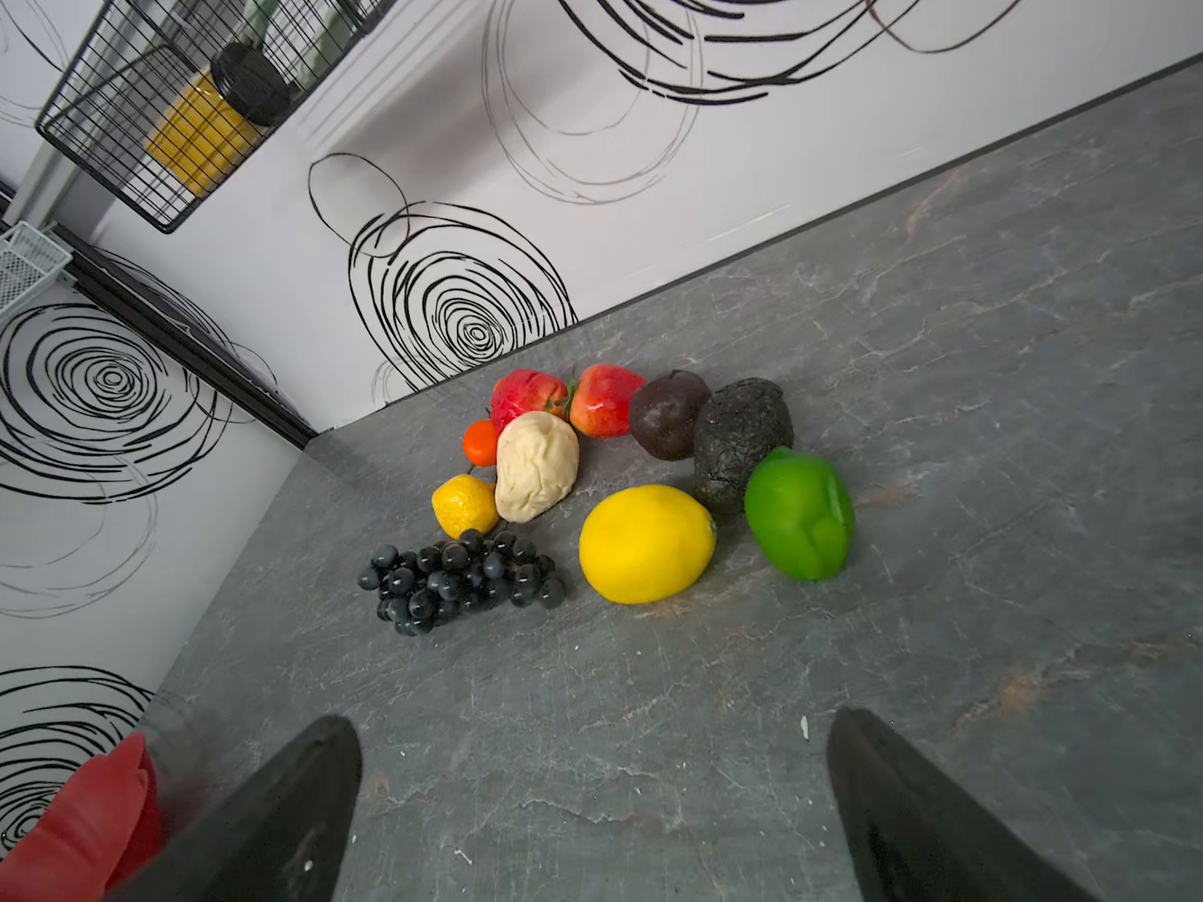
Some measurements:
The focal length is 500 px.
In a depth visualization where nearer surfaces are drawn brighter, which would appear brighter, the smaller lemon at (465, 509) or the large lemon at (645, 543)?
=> the large lemon
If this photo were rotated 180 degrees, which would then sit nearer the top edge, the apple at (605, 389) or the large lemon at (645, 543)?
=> the large lemon
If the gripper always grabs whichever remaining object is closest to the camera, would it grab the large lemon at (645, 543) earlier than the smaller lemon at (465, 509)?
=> yes
